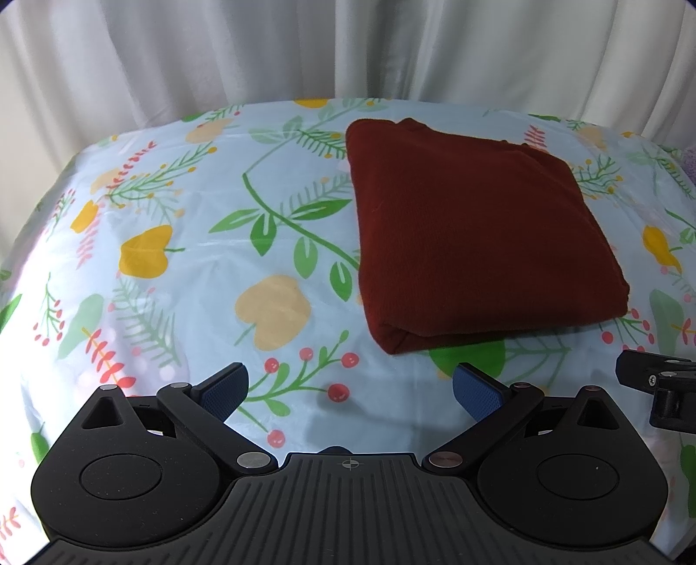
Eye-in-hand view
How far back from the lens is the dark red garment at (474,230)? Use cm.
Around 21.5 cm
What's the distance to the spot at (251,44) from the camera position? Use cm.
Around 36.8 cm
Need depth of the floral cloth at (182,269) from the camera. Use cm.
Around 27.3 cm
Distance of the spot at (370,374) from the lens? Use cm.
Around 21.4 cm
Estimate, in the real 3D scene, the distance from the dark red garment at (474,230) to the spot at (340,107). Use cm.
Around 30.3 cm
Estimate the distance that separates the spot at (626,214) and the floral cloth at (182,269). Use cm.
Around 49.1 cm
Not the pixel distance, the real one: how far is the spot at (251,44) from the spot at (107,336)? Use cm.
Around 42.8 cm
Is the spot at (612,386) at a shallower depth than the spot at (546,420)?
No
